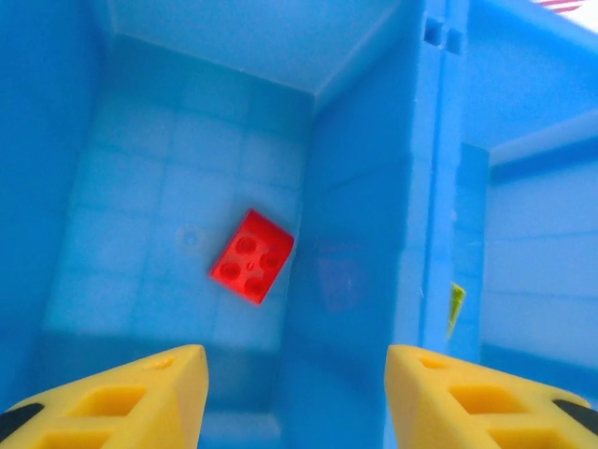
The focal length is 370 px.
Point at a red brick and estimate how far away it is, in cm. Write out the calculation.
Position in the image: (253, 255)
Opposite edges: (232, 291), (275, 224)
Size in pixels = √((275 − 232)² + (291 − 224)²) = 80 px
Physical size ≈ 4.6 cm
Distance = focal length × physical size / size in pixels = 370 × 4.6 / 80 = 21.3 cm
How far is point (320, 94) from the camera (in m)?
0.238
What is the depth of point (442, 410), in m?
0.061
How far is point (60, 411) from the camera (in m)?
0.061
